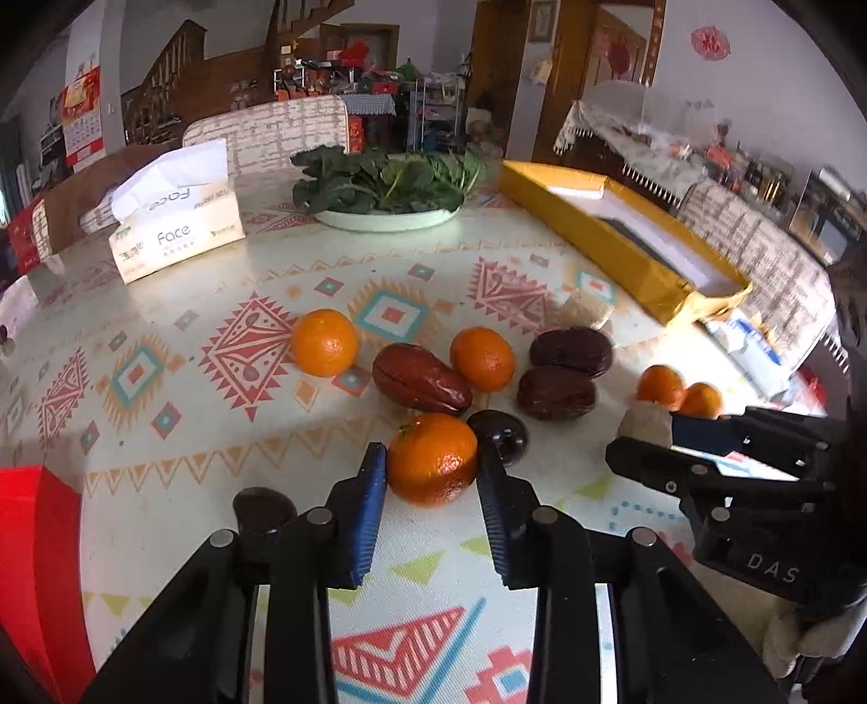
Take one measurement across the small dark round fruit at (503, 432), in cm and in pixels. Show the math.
Actual span ~ 2.6 cm
Edge pixels: (483, 410), (523, 455)
Span in the image = sqrt((523 - 483)**2 + (455 - 410)**2) = 60 px
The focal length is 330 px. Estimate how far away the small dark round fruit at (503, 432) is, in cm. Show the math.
Depth = focal length * actual span / span in the image = 330 * 2.6 / 60 = 14.3 cm
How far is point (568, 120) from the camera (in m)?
1.303
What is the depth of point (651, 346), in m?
0.220
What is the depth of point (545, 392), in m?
0.152
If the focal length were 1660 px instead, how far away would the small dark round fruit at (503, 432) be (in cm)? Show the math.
Depth = focal length * actual span / span in the image = 1660 * 2.6 / 60 = 71.9 cm
